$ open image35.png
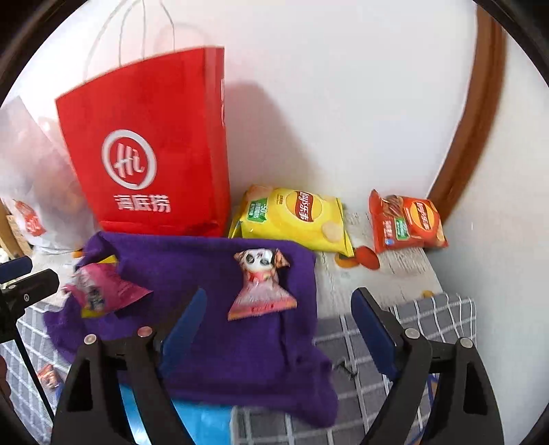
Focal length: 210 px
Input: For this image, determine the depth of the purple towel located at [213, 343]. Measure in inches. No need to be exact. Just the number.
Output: 8
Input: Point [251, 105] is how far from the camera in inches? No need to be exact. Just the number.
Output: 11
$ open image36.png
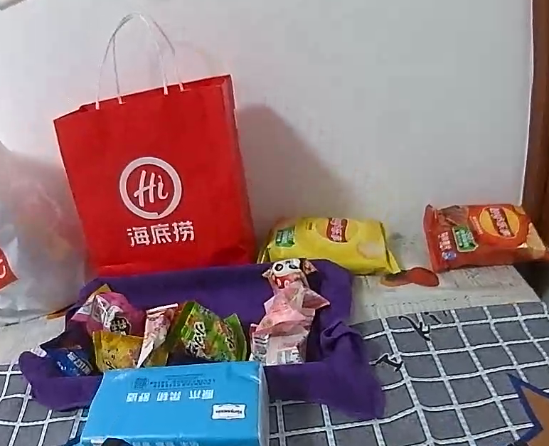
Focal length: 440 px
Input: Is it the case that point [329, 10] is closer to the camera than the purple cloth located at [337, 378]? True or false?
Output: False.
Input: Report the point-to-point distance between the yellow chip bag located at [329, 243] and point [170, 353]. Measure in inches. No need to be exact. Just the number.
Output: 11
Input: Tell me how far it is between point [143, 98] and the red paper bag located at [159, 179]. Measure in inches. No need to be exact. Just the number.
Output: 4
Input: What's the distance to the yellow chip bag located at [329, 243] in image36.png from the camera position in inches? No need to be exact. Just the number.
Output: 24
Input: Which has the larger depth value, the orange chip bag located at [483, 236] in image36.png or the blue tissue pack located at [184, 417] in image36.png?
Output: orange chip bag
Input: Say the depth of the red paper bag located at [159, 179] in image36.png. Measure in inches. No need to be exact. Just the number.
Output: 21
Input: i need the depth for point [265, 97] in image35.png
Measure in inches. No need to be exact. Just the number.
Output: 11
